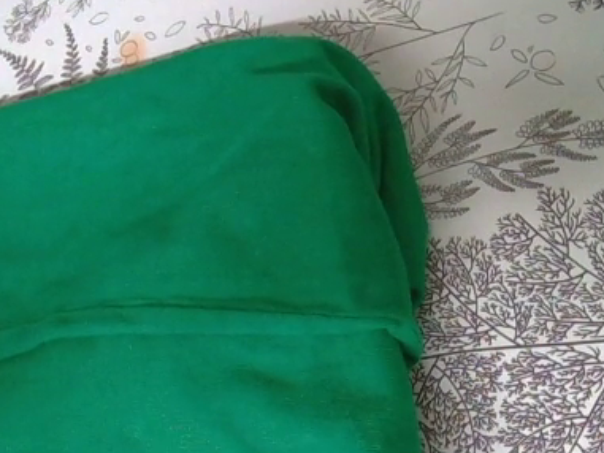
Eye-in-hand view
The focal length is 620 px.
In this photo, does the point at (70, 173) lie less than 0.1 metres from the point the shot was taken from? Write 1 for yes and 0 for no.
0

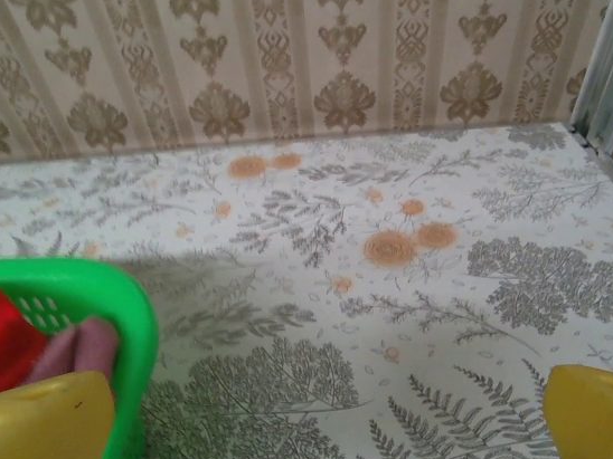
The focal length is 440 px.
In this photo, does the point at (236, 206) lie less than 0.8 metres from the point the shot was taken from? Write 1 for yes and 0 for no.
1

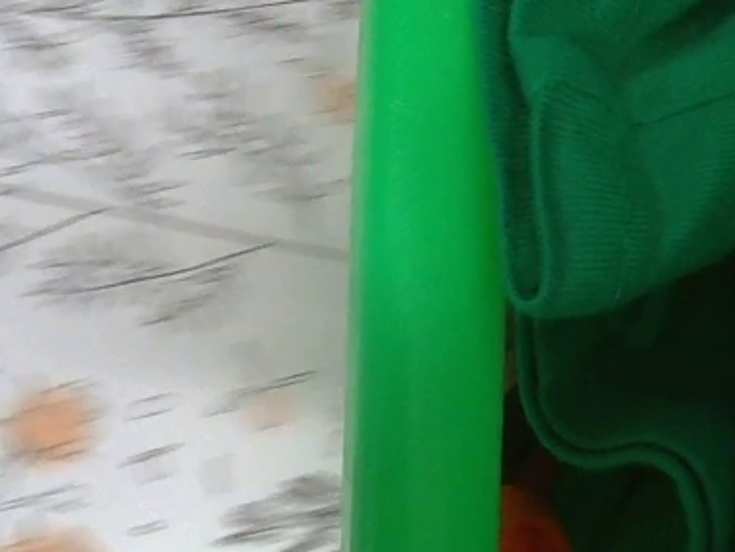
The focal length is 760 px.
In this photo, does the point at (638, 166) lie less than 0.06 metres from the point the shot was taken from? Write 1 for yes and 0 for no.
0

